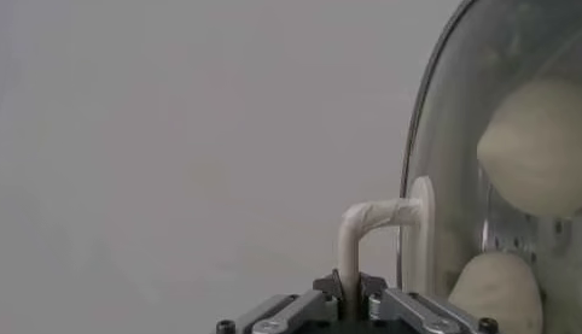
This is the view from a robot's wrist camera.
Check the photo: how much farther is the spot at pixel column 76, row 175 than the spot at pixel column 479, row 21?
A. 5.2 in
B. 10.1 in
C. 2.7 in
D. 1.4 in
Answer: B
Checking: how far is the spot at pixel column 58, row 174 from my camera right now?
A. 8.6 in
B. 38.2 in
C. 18.1 in
Answer: C
Estimate how far the spot at pixel column 310, row 74 lies from the spot at pixel column 76, row 175 in the physical scene.
A. 23.9 in
B. 11.3 in
Answer: B
Range to the spot at pixel column 380, row 56?
A. 12.7 in
B. 28.2 in
C. 18.9 in
Answer: C
Estimate the true distance between the spot at pixel column 479, row 21 and the spot at pixel column 380, row 56.
A. 11.2 in
B. 6.4 in
Answer: A
Length of the straight line joining the spot at pixel column 58, row 174 and the spot at pixel column 214, row 212?
A. 6.9 in
B. 14.9 in
Answer: A
Estimate the distance from the camera to the spot at pixel column 310, row 74.
A. 13.3 in
B. 18.8 in
Answer: B
